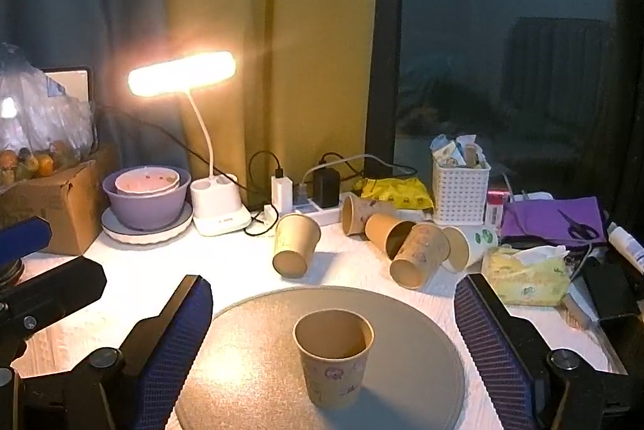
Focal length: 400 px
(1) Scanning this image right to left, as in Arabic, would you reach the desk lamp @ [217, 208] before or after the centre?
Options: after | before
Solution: after
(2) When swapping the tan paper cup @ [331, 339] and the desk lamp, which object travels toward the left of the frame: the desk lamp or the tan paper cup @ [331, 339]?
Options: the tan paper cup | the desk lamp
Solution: the tan paper cup
